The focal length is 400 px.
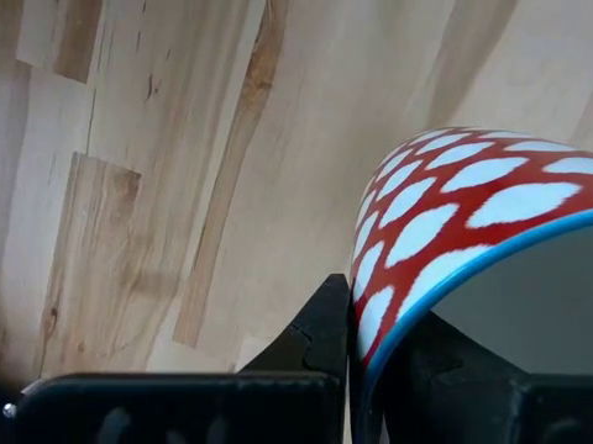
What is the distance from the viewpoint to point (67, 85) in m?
0.241

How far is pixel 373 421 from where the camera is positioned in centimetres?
7.4

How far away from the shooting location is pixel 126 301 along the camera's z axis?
0.262m

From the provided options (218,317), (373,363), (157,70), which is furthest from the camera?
(218,317)

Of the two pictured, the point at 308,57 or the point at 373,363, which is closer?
the point at 373,363

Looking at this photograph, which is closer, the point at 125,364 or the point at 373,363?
the point at 373,363

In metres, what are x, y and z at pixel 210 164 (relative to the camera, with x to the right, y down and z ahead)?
(-0.049, -0.033, 0.236)

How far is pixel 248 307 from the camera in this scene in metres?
0.249

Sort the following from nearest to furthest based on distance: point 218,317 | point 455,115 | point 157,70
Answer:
point 455,115 → point 157,70 → point 218,317

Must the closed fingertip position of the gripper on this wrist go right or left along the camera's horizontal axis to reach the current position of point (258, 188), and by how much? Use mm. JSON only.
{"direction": "left", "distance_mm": 40}

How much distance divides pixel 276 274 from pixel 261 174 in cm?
6.0

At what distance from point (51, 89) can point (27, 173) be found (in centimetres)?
5.4

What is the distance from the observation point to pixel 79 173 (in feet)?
0.821

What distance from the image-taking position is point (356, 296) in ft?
0.293

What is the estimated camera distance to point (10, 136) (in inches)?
9.95

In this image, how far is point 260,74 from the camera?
22.2cm

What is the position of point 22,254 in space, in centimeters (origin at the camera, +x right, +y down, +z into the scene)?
(-17.4, 2.1, 26.7)

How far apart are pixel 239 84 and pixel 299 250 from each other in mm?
100

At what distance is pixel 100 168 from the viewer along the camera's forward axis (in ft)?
0.812

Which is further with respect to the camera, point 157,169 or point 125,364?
point 125,364

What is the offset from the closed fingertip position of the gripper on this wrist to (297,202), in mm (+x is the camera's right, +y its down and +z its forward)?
(-18, -31, 124)

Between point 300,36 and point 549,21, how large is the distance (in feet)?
0.418

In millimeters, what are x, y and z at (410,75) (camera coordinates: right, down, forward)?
(61, -78, 209)

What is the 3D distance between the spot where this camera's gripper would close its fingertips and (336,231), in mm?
124

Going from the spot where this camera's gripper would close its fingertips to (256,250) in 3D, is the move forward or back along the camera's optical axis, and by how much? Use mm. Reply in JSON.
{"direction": "forward", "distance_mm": 133}

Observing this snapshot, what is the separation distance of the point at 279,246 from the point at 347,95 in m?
0.094

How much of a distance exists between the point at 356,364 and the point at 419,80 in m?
0.177
